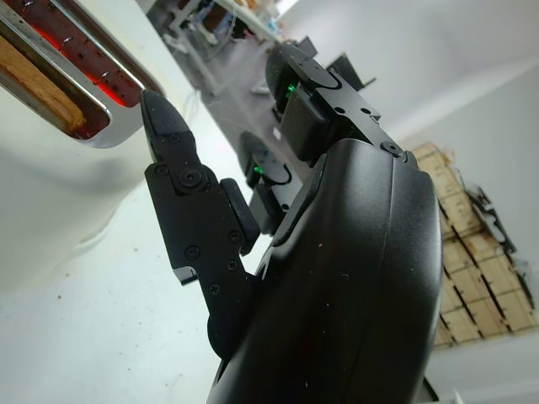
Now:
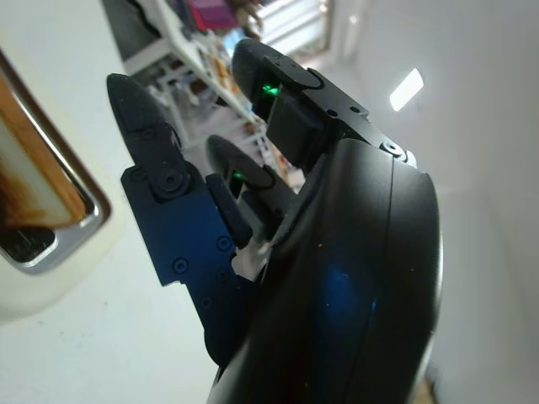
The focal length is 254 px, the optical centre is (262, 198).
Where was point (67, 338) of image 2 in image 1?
[163, 263]
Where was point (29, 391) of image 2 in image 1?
[140, 313]
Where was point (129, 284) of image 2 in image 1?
hidden
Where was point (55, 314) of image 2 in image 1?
[146, 242]
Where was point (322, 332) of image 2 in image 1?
on the gripper
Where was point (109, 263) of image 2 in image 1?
hidden
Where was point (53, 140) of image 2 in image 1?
[85, 24]
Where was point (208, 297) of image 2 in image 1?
on the gripper
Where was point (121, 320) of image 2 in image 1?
hidden
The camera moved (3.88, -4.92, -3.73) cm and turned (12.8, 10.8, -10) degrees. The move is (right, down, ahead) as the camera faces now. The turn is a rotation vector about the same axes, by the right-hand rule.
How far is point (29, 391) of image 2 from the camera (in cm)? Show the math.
Match in image 1: (140, 313)
Lens distortion: too large to triangulate
Depth ≈ 23.7 cm
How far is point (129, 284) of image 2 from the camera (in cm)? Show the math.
Match in image 1: hidden, so can't triangulate
Depth ≈ 40.9 cm
